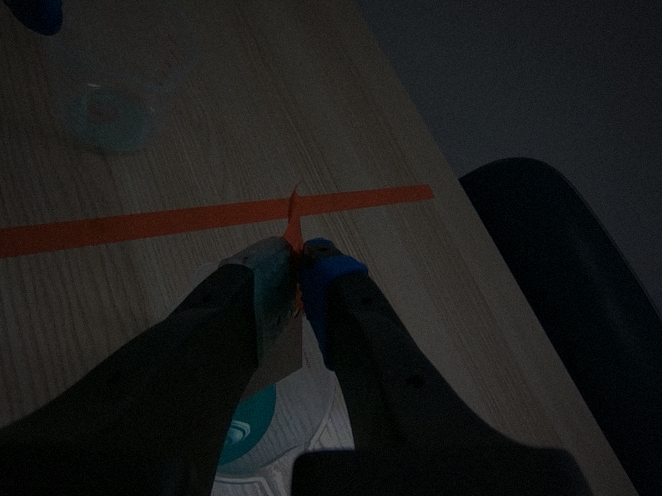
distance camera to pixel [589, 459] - 398mm.
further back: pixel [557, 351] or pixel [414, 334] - Pixel [557, 351].
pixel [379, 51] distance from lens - 573mm.
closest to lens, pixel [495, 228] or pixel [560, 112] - Pixel [495, 228].
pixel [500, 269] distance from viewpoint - 472mm.
